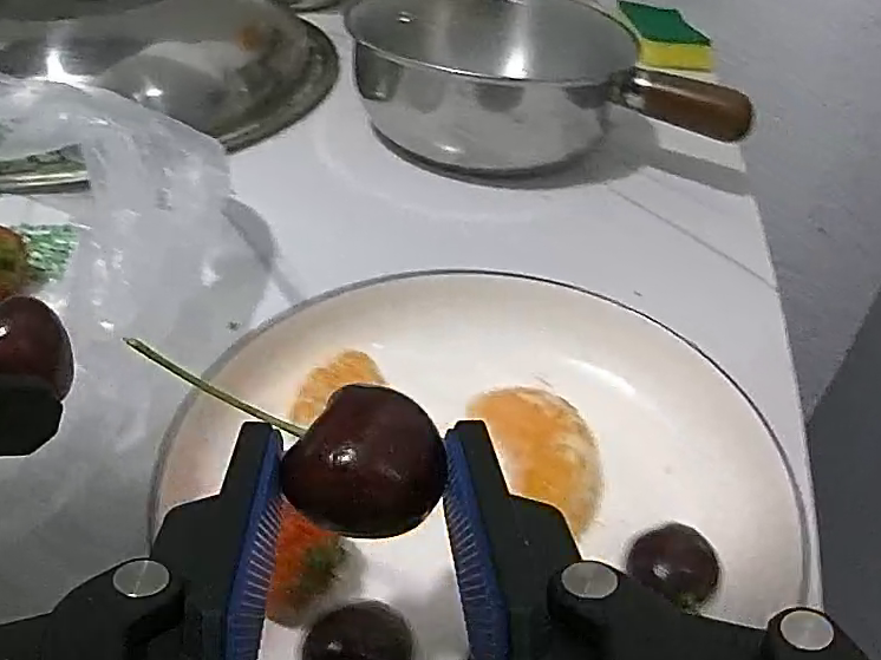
> In a NumPy image array indexed as img[row, col] with row 0 at the top, is the row index of the saucepan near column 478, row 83 larger than that of the dark cherry near column 367, row 471?
No.
> Were the two exactly the same model, which would appear tinier in this gripper's view, the dark cherry near column 367, row 471 or the saucepan?
The saucepan.
> Comparing closeness to the camera, which of these claims is accurate: the saucepan is nearer or the dark cherry near column 367, row 471 is nearer?
The dark cherry is nearer.
> Ranking the objects by how close they appear to the image's bottom edge, closest first, does the dark cherry near column 367, row 471 rank above the saucepan?
Yes.
